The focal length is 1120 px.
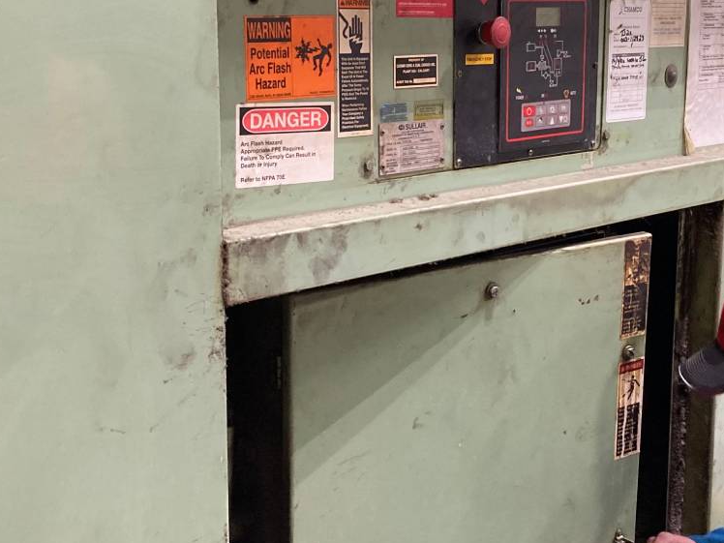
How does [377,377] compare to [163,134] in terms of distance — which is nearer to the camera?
[163,134]

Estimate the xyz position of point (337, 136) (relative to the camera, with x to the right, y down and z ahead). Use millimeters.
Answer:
(-24, -136, 1134)

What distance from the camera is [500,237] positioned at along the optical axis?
4.15 ft

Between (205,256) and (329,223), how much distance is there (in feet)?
0.53

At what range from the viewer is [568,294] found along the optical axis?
56.4 inches

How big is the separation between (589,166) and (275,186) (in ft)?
1.75

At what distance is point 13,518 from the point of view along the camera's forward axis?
2.91 feet

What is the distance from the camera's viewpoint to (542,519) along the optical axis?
1.46 meters

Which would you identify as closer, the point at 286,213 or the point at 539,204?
the point at 286,213

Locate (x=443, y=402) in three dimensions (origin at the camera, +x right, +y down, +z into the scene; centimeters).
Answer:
(10, 15, 130)

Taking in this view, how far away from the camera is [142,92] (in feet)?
2.96

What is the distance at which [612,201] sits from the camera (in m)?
1.42

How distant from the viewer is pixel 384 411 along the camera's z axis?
124cm

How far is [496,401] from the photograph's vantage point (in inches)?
53.6

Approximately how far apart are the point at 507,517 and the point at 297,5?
0.70m

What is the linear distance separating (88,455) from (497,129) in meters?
0.62

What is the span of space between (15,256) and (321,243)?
313 mm

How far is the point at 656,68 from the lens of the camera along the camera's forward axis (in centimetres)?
154

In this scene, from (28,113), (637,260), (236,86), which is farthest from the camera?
(637,260)

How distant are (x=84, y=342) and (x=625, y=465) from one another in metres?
0.93

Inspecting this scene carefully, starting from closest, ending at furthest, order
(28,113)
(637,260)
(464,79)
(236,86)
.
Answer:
(28,113), (236,86), (464,79), (637,260)

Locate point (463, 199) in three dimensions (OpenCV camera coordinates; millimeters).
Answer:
(112, -79, 1231)

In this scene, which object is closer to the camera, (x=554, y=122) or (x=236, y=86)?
(x=236, y=86)
